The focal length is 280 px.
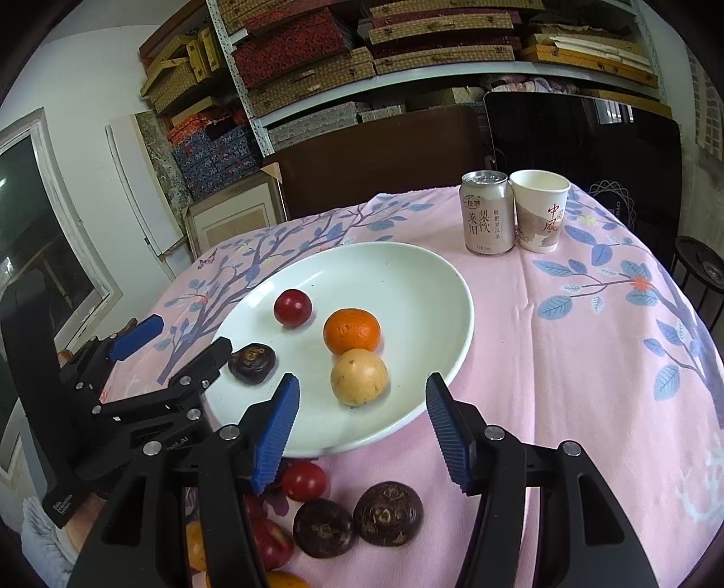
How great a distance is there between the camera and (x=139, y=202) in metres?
1.00

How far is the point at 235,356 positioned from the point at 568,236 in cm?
40.8

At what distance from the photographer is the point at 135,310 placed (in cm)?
102.8

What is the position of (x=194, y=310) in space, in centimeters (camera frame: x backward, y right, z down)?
(-41.9, -29.4, 0.3)

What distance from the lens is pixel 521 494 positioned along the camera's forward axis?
0.160 feet

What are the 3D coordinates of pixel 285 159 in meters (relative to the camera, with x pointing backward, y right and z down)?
(-1.045, -0.339, -0.640)

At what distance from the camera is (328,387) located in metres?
0.22

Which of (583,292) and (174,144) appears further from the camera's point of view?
(174,144)

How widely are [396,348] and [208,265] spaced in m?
0.52

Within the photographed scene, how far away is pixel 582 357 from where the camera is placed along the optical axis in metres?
0.17

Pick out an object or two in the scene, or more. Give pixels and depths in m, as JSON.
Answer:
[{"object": "white plate", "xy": [435, 281], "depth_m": 0.264}, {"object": "paper cup", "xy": [539, 211], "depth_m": 0.242}, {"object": "drink can", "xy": [488, 213], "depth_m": 0.271}, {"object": "red fruit", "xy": [293, 308], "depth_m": 0.276}, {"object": "yellow fruit", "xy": [359, 376], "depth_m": 0.184}, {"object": "dark wrinkled fruit", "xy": [252, 363], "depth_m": 0.237}]

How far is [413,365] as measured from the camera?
21.6cm

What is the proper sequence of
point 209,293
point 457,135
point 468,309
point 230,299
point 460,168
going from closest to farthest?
point 468,309
point 230,299
point 209,293
point 457,135
point 460,168

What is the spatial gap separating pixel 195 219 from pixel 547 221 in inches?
59.94

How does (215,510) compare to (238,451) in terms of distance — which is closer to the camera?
(215,510)

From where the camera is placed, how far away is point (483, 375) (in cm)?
19.6

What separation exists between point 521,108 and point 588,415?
97.8 centimetres

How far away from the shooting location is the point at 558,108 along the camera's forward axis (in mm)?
588
